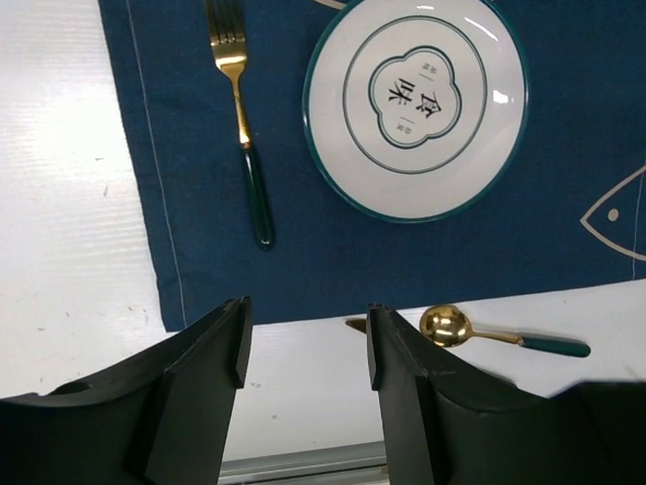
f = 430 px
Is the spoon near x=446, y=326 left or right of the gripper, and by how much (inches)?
right by 4.7 in
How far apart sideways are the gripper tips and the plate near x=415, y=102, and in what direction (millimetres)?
right by 77 mm
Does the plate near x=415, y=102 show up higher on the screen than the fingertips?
yes
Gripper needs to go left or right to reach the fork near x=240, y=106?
left
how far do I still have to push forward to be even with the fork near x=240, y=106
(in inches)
roughly 8.5 in
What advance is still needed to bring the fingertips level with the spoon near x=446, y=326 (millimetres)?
roughly 131 mm
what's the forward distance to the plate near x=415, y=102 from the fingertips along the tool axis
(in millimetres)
roughly 233 mm
